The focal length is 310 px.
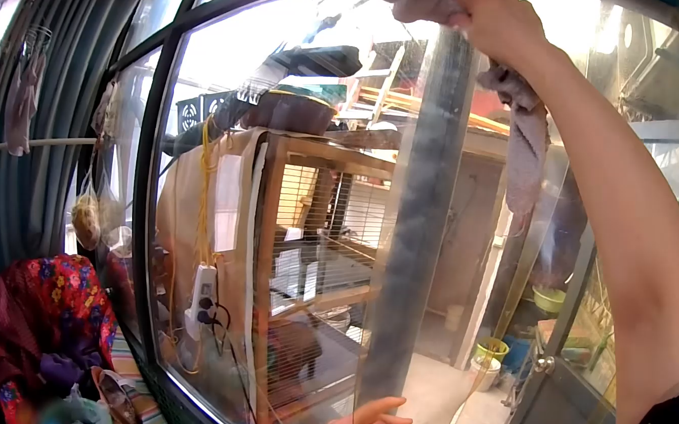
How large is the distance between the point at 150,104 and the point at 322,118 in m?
0.572

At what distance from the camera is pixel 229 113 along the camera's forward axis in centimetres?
132.5

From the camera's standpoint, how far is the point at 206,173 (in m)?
0.794

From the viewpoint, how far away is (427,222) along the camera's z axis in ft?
1.247

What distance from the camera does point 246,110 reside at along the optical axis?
1429 mm

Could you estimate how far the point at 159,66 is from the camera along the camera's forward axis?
0.820 meters

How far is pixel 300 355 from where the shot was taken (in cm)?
144.2

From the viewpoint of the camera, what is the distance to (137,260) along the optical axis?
88.8 centimetres

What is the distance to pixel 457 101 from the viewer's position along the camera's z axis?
302 millimetres

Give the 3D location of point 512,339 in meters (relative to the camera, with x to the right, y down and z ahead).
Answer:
(1.636, 1.196, 2.466)

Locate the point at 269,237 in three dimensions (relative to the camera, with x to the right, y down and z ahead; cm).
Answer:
(-18.7, 6.4, 81.1)

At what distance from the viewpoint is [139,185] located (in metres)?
0.857

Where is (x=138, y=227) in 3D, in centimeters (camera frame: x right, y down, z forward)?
(-67.0, 2.2, 87.7)
